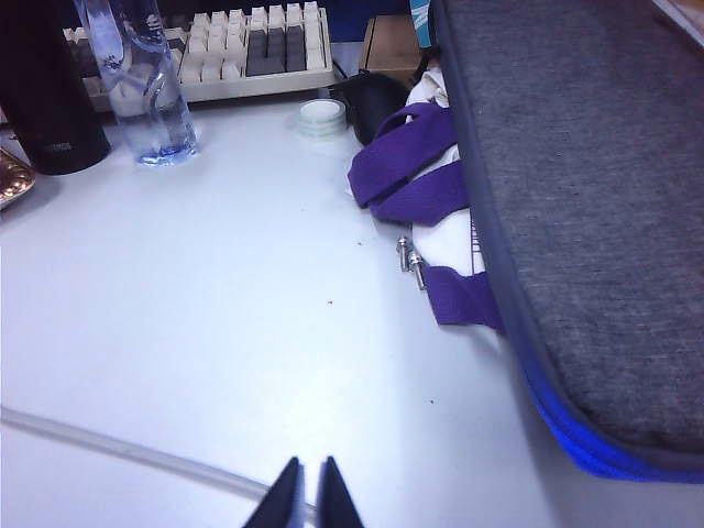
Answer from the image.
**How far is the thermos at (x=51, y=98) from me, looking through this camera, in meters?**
0.389

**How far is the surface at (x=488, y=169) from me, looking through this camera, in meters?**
0.266

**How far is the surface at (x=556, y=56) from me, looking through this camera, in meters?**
0.329

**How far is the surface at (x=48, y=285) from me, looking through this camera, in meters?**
0.319

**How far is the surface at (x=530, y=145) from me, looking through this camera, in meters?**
0.274

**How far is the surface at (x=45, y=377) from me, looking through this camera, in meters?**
0.264

